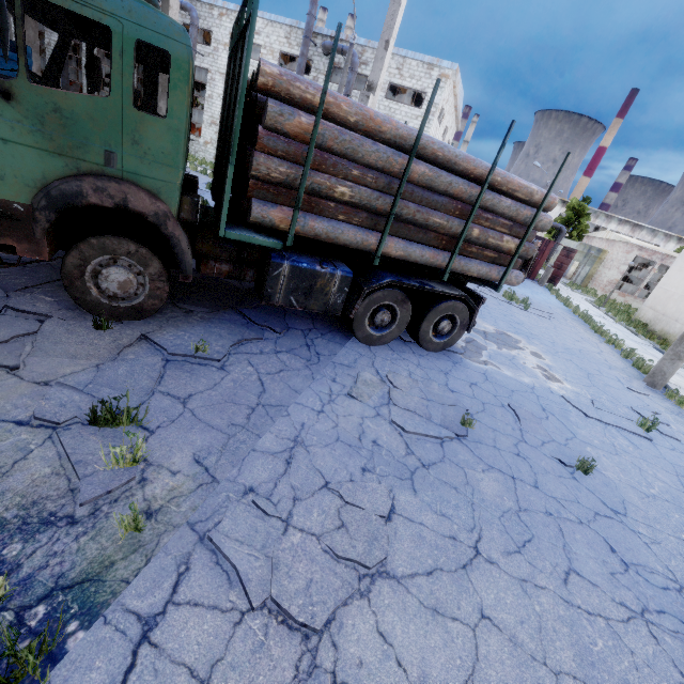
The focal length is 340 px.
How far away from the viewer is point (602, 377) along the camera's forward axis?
9758mm

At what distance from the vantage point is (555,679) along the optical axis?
8.50ft

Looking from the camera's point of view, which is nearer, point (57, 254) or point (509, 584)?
point (509, 584)

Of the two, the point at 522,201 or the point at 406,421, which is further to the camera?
the point at 522,201

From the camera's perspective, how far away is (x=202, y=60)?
28141 mm

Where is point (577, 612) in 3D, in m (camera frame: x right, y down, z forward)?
(2.15, 2.48, 3.12)

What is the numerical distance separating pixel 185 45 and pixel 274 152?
52.7 inches

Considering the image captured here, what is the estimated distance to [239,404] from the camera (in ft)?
13.8

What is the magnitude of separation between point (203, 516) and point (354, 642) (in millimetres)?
1479

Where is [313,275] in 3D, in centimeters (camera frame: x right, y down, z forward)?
(-45, -106, 541)

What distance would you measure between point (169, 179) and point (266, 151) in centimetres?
127

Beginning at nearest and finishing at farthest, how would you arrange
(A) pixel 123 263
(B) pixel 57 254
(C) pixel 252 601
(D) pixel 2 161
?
1. (C) pixel 252 601
2. (D) pixel 2 161
3. (A) pixel 123 263
4. (B) pixel 57 254

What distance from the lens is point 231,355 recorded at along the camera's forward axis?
509 cm

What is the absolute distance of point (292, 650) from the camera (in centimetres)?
227

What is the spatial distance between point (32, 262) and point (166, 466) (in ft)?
16.0

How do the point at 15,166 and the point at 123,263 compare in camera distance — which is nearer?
the point at 15,166

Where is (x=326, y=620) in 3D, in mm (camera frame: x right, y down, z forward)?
(-112, 2014, 2475)

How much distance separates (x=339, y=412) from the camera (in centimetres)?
467

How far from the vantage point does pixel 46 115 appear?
141 inches

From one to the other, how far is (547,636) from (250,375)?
4.08 meters

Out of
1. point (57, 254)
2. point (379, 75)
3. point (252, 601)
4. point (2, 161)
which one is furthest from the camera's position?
point (379, 75)

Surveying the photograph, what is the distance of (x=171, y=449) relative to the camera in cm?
334

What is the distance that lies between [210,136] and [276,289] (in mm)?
31981
